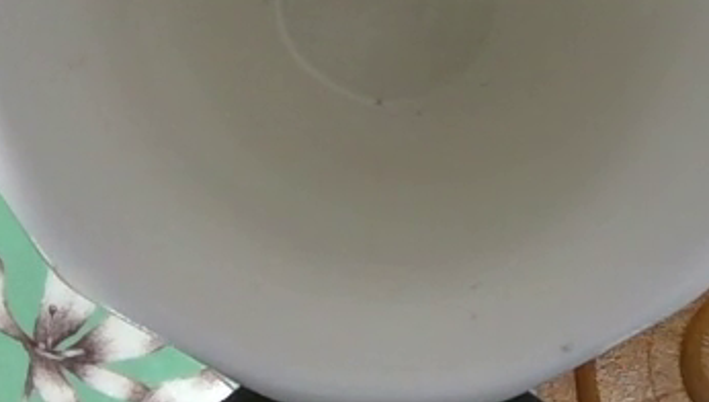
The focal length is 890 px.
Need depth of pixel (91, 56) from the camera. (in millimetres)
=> 94
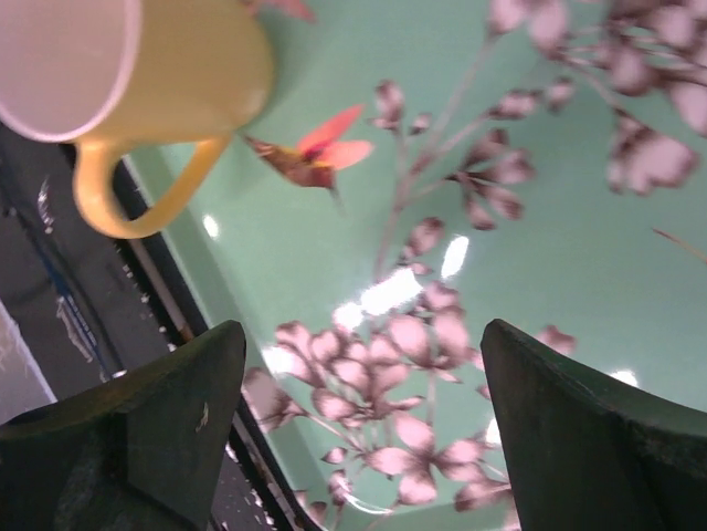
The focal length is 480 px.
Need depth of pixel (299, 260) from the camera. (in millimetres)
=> 259
